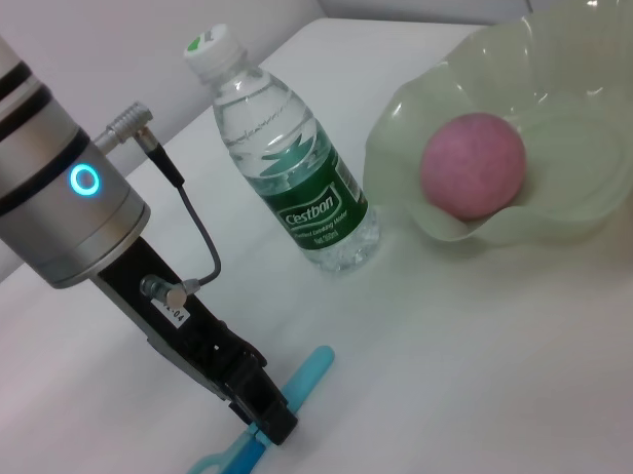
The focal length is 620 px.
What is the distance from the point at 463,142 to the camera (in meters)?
0.370

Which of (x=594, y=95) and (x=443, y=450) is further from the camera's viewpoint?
(x=594, y=95)

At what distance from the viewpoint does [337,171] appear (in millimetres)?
397

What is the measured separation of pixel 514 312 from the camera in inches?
13.32

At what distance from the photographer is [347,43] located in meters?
0.726

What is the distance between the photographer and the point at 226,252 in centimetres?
53.4

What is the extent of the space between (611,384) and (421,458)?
0.095m

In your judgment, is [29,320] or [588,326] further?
[29,320]

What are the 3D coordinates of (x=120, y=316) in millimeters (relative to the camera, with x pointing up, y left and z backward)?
(-69, 170, -548)

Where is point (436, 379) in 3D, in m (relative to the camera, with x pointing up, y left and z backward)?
(-0.076, -0.064, -0.334)

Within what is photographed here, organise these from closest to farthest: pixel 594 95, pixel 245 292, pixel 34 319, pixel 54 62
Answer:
pixel 594 95
pixel 245 292
pixel 34 319
pixel 54 62

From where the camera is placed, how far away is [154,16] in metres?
0.761

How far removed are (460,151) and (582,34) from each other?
0.430ft

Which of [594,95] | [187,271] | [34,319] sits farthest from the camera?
[34,319]

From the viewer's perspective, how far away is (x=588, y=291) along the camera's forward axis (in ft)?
1.064

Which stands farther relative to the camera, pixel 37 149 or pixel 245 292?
pixel 245 292

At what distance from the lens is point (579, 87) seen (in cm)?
42.7

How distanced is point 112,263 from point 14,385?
13.54 inches

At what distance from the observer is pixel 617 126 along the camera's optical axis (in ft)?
1.293

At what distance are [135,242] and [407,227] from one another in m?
0.205

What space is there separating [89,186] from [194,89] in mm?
576

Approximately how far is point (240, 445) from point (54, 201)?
18.2cm

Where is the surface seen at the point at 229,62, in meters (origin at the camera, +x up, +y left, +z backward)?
(0.098, 0.049, -0.352)
